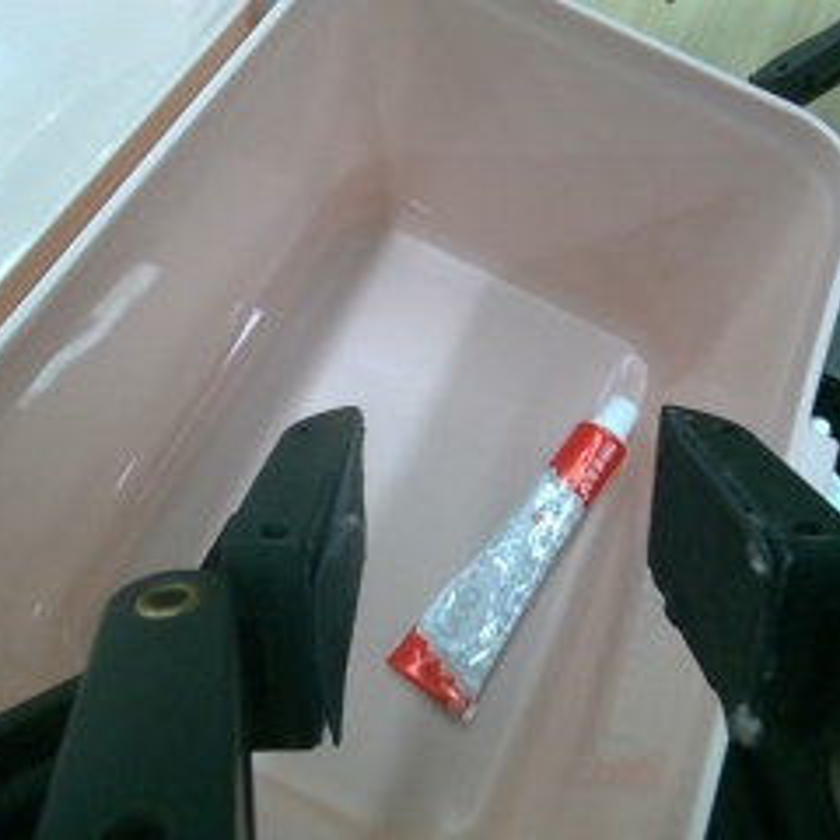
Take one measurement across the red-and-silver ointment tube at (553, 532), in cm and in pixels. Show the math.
True size ≈ 11.5 cm
Edge pixels: (427, 690), (626, 441)
Size in the image = sqrt((626 - 427)^2 + (690 - 441)^2) = 319 px
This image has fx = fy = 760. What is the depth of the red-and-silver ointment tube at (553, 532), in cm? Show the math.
Distance = focal length * true size / size in the image = 760 * 11.5 / 319 = 27.4 cm
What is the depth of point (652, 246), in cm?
26.9
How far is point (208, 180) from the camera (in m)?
0.20
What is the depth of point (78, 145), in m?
0.31
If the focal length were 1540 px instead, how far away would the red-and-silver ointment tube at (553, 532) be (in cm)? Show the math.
Distance = focal length * true size / size in the image = 1540 * 11.5 / 319 = 55.5 cm
